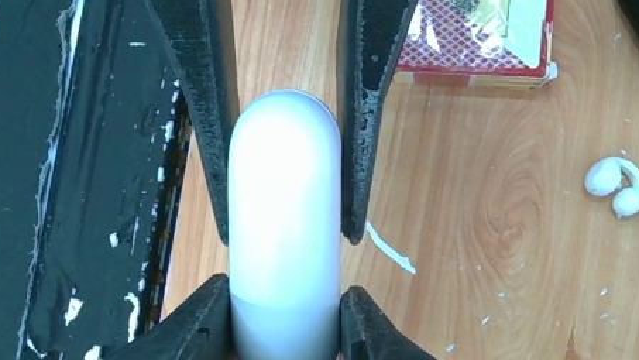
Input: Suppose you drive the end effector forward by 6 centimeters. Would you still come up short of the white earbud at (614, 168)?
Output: Yes
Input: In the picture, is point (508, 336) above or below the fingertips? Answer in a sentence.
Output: Point (508, 336) appears below the fingertips in the picture.
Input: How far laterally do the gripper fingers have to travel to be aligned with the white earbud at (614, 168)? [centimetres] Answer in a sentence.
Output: The left-right offset of the white earbud at (614, 168) with respect to the end effector is 13.9 centimeters right.
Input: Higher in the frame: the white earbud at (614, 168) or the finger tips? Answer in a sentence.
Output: In the frame, the white earbud at (614, 168) appears higher than the finger tips.
